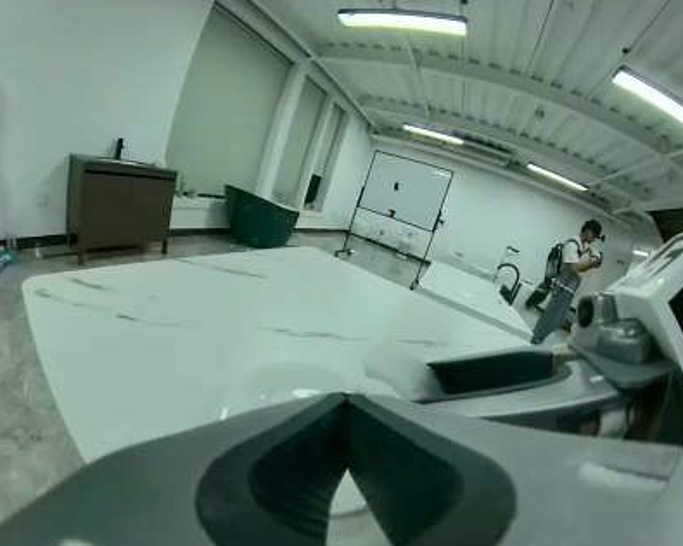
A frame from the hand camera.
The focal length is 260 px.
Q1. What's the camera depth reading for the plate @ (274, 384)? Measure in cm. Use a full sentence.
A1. The distance from the camera to the plate @ (274, 384) is 25 cm.

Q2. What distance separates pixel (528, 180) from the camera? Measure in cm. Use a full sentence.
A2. From the lens, pixel (528, 180) is about 392 cm away.

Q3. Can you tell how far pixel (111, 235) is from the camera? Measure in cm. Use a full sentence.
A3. From where the picture was taken, pixel (111, 235) is about 158 cm away.

